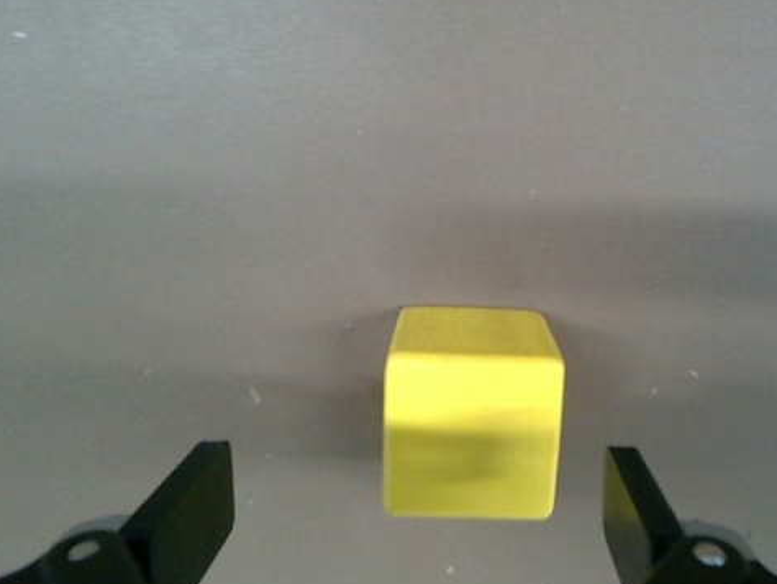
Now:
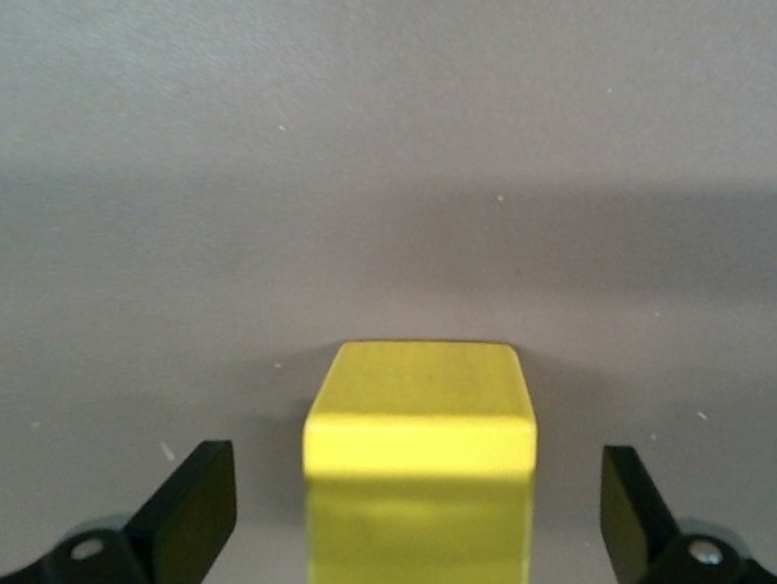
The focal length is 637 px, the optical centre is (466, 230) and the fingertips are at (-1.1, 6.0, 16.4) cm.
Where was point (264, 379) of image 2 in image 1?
[337, 337]
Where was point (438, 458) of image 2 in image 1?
[489, 388]
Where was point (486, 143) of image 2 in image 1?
[522, 148]
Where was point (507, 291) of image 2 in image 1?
[538, 267]
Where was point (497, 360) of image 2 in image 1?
[530, 321]
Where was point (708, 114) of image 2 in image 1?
[703, 127]
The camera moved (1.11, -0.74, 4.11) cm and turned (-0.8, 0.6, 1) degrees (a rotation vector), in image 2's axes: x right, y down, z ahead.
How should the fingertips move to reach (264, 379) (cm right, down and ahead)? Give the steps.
Same point in image 1: (337, 337)
Lens distortion: small
With the camera's turn undone = (337, 337) rotated by (0.8, -0.6, -1) degrees = (332, 330)
Parallax in x = 332 - 264 = 68 px
Pixels from centre = 332 - 466 = -134 px
Depth = (focal length · move right - pixels from centre · move ahead) / parallax = (637 · 1.11 - (-134) · 4.11) / 68 = (707.07 - (-550.74)) / 68 = 1257.81 / 68 = 18.5 cm
Right of the camera = (x - centre x) · depth / focal length = (264 - 466) · 18.5 / 637 = -5.9 cm
Down from the camera = (y - centre y) · depth / focal length = (379 - 230) · 18.5 / 637 = 4.3 cm
Offset = (right, down, depth) - fingertips = (-5.9, 4.3, 18.5) - (-1.1, 6.0, 16.4) = (-4.8, -1.7, 2.1) cm
Would closing now pinch that exact spot? no
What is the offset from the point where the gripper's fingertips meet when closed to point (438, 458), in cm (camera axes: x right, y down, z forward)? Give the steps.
Same point in image 1: (489, 388)
Lens distortion: small
With the camera's turn undone = (489, 388) rotated by (0.8, -0.6, -1) degrees = (485, 378)
Parallax in y = 378 - 458 = -80 px
Pixels from centre = 378 - 230 = 148 px
Depth = (focal length · move down - pixels from centre · move ahead) / parallax = (637 · (-0.74) - 148 · 4.11) / (-80) = (-471.38 - 608.28) / (-80) = -1079.66 / (-80) = 13.5 cm
Right of the camera = (x - centre x) · depth / focal length = (438 - 466) · 13.5 / 637 = -0.6 cm
Down from the camera = (y - centre y) · depth / focal length = (458 - 230) · 13.5 / 637 = 4.8 cm
Offset = (right, down, depth) - fingertips = (-0.6, 4.8, 13.5) - (-1.1, 6.0, 16.4) = (0.5, -1.2, -2.9) cm
Would closing now pinch that exact spot? maybe
